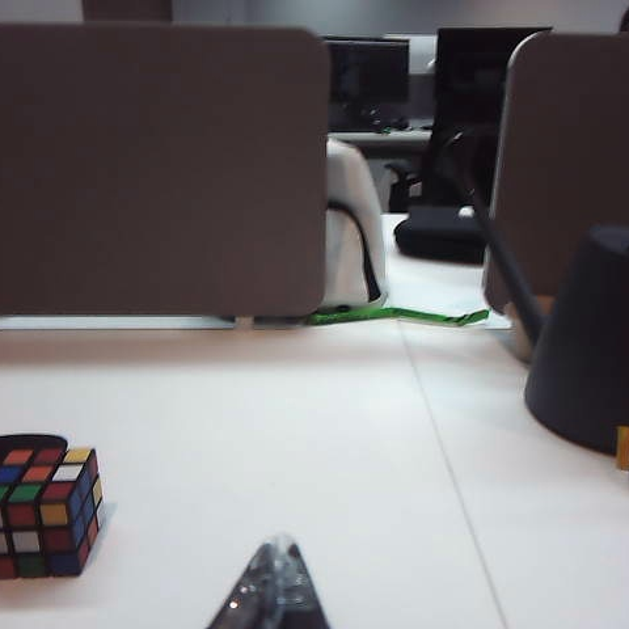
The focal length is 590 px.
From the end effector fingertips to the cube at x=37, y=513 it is 12.9 inches.
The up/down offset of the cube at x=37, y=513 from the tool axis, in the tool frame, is 8.3 inches down.
